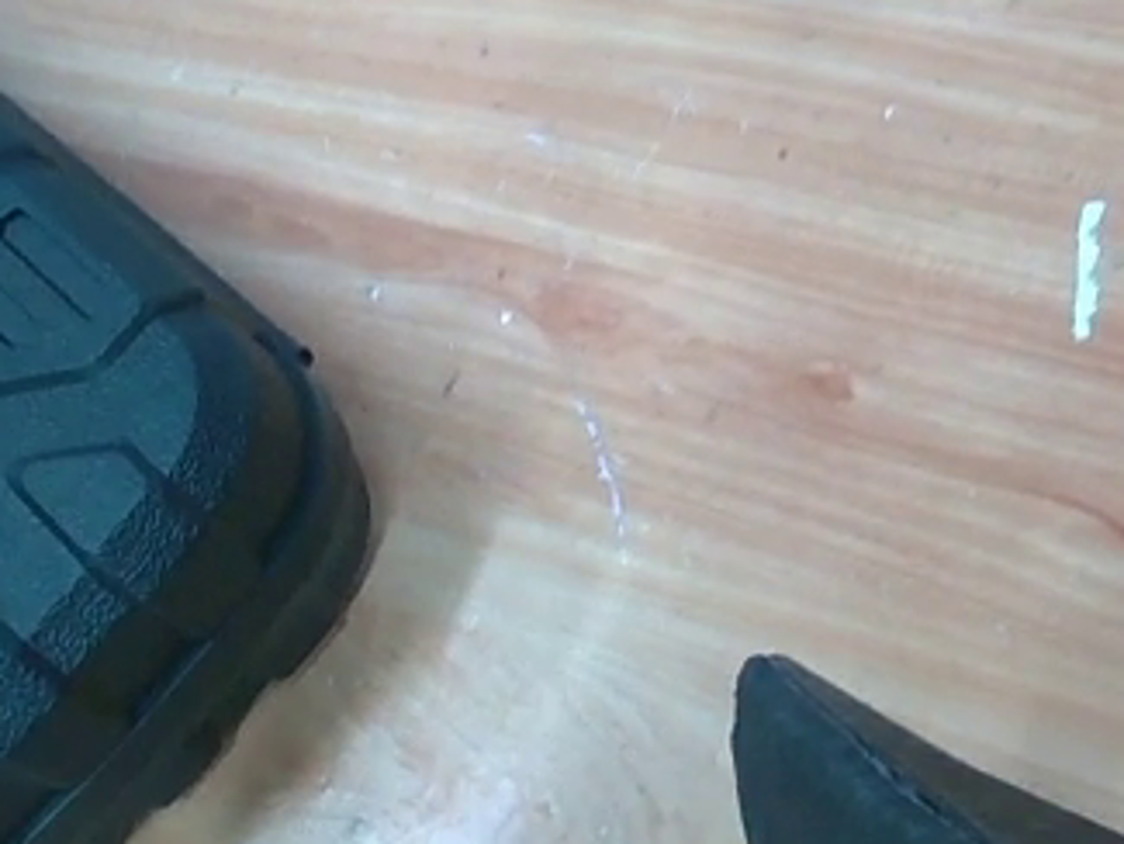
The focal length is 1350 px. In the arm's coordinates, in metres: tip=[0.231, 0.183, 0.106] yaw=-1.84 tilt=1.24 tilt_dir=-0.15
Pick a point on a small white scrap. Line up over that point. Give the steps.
Small white scrap: at (1094, 209)
Going straight down, the gripper lands at: (546, 808)
Offset right in the picture ≈ 0.103 m
Offset up in the picture ≈ 0.098 m
Picture right, in the arm's axes = (cos(yaw), sin(yaw)) = (cos(-1.84), sin(-1.84)) = (-0.266, -0.964)
Picture up, in the arm's axes = (-sin(yaw), cos(yaw)) = (0.964, -0.266)
Move = offset right × picture right + offset up × picture up = 0.103 × (-0.266, -0.964) + 0.098 × (0.964, -0.266) = (0.067, -0.125) m
Target = tip + move = (0.231, 0.183) + (0.067, -0.125) = (0.298, 0.058) m
Distance to move = √(0.067² + (-0.125)²) = 0.142 m
Lined up to begin with (within 0.02 m)? 0.142 ≥ 0.02, so no
